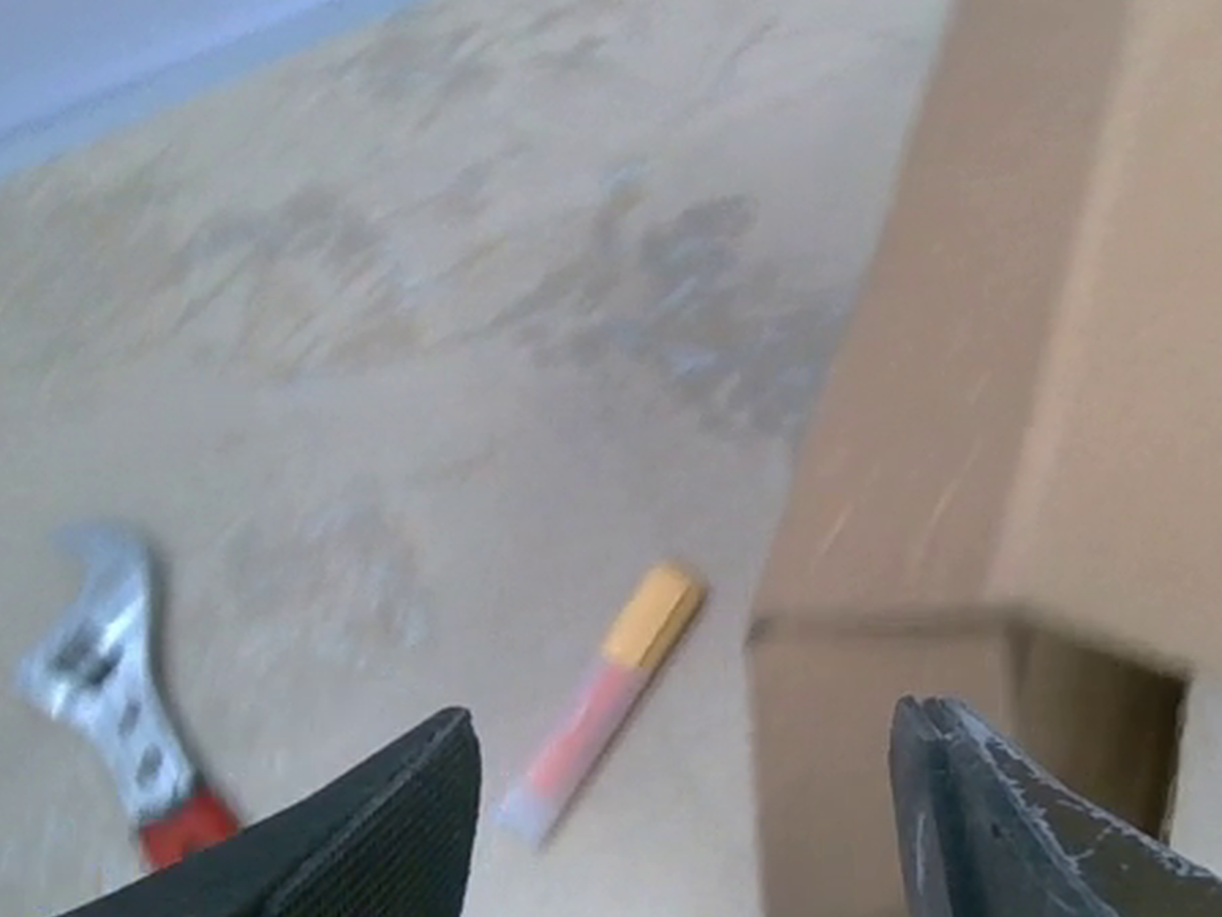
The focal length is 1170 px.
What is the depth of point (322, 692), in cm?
45.2
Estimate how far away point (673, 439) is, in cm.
49.7
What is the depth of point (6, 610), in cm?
45.6
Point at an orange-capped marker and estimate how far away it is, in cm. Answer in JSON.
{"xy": [605, 703], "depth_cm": 44.3}
